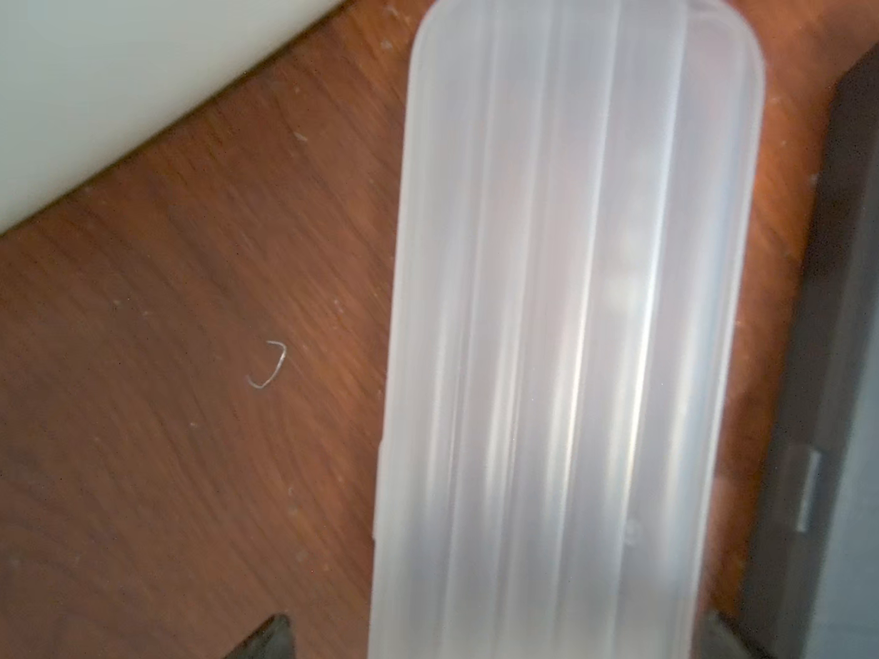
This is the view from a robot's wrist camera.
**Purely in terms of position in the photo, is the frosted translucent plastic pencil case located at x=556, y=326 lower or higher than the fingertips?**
higher

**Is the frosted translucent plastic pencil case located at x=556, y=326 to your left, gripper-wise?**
no

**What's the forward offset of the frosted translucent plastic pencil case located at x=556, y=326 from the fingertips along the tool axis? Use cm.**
approx. 4.2 cm

